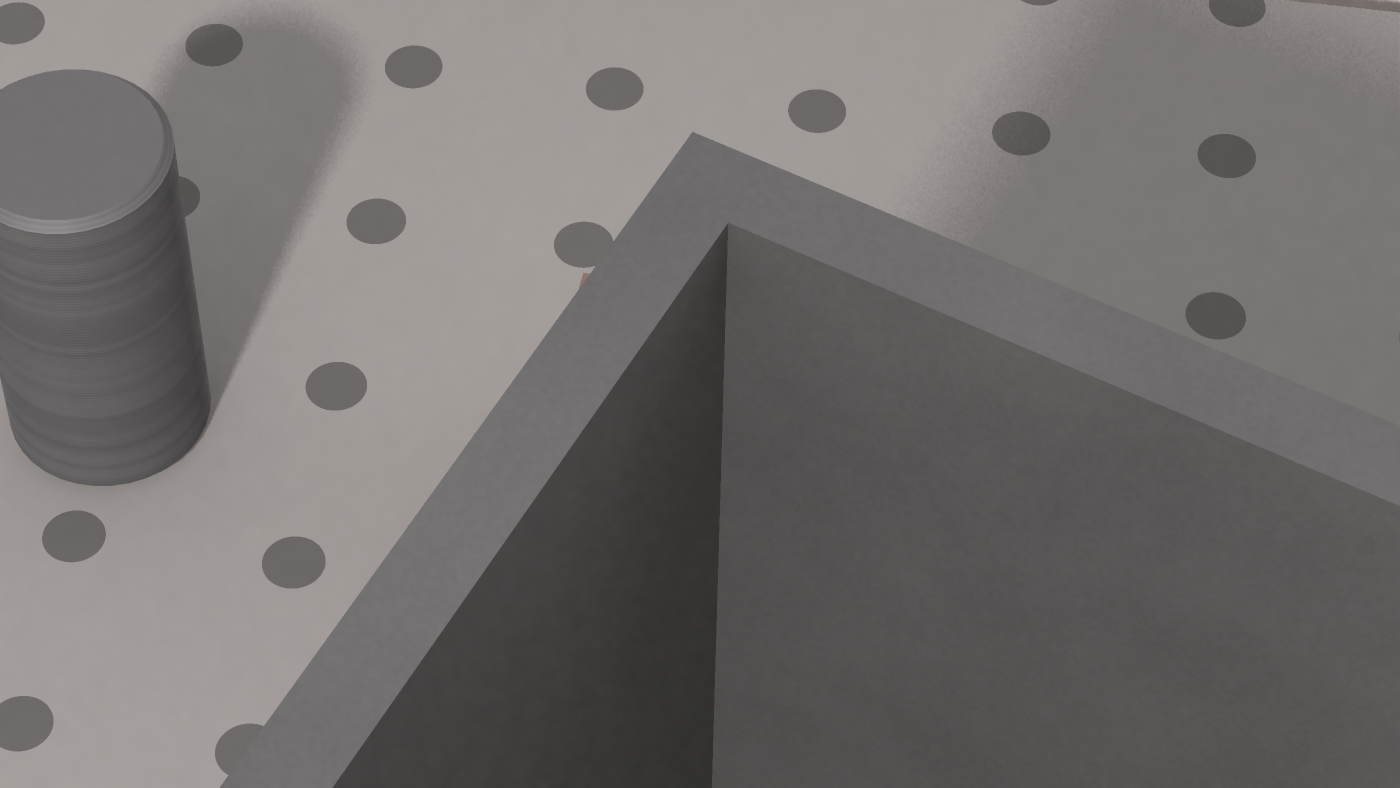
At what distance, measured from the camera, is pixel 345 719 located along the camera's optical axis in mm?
356

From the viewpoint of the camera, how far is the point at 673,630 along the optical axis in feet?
1.43

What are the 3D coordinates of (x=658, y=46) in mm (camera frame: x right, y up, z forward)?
(-7, 57, 639)

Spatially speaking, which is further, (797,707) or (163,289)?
(163,289)

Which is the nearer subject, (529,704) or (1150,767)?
(529,704)

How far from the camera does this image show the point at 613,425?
0.39 m

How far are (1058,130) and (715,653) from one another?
0.20m

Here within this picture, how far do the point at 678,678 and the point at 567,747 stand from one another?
0.03 m

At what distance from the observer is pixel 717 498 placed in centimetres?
42.9

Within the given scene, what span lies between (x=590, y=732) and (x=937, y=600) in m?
0.04

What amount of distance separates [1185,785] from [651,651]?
60 mm

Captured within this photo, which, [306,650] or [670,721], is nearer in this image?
[670,721]

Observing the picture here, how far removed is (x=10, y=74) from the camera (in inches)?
24.93

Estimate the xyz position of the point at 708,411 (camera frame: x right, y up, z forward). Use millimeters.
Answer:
(1, -2, 413)

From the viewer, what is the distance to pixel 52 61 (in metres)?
0.64

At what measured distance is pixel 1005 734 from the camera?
0.44 metres

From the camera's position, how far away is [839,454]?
413mm
